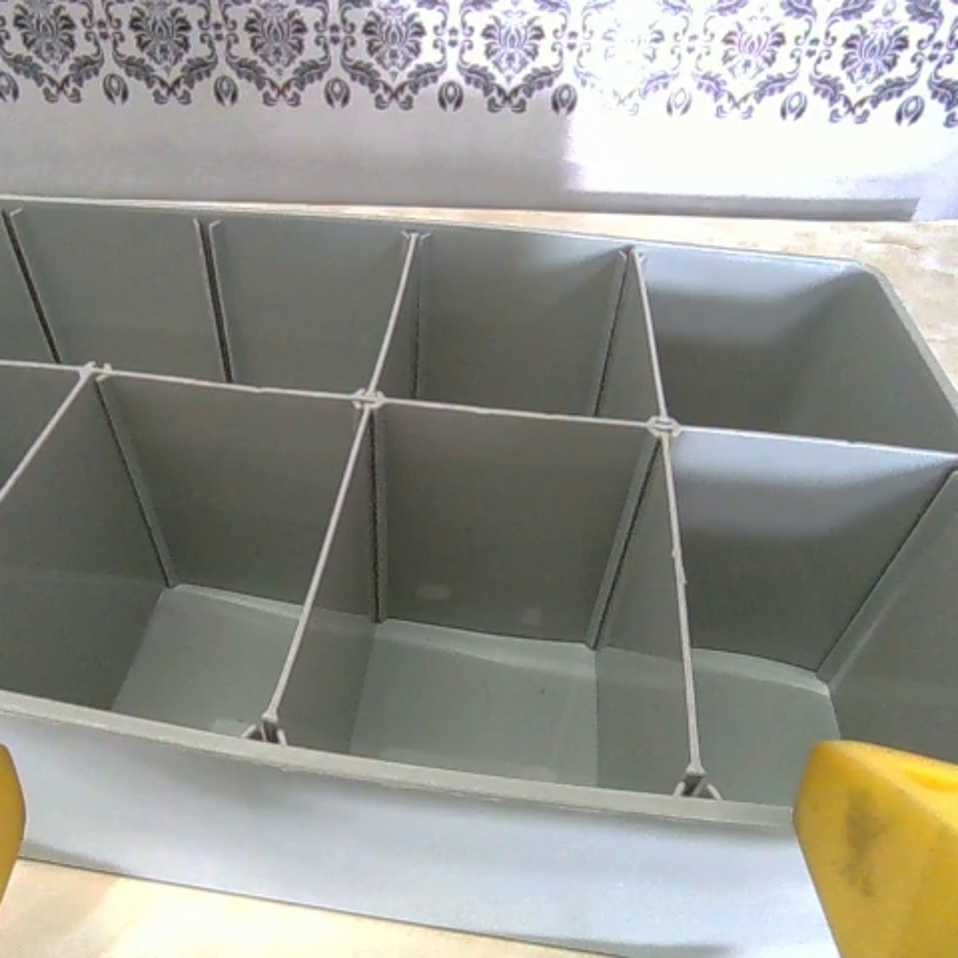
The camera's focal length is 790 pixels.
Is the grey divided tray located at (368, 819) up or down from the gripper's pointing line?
down
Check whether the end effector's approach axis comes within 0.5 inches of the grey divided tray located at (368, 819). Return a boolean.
false
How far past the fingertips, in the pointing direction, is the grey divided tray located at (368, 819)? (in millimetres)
15
